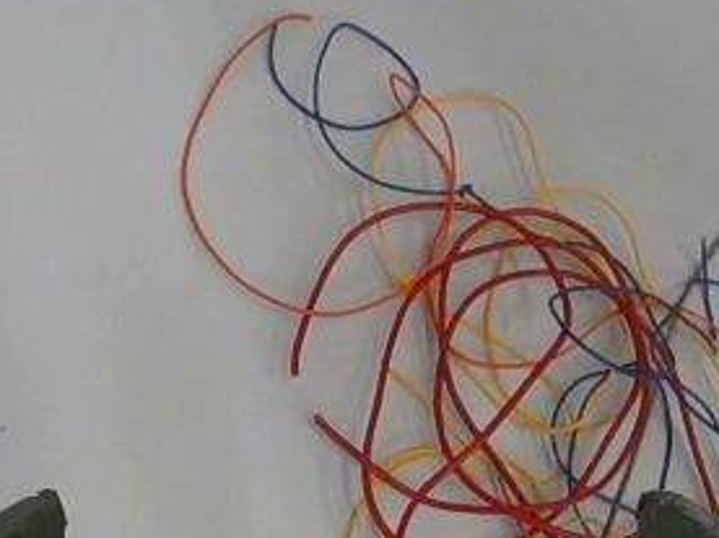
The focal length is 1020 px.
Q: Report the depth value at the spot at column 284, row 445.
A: Approx. 39.1 cm.
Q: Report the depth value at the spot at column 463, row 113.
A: Approx. 46.8 cm.
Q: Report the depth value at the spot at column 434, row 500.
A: Approx. 39.2 cm.
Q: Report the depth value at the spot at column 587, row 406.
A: Approx. 43.0 cm.
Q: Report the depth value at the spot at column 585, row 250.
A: Approx. 45.8 cm.
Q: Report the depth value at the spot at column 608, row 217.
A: Approx. 46.9 cm.
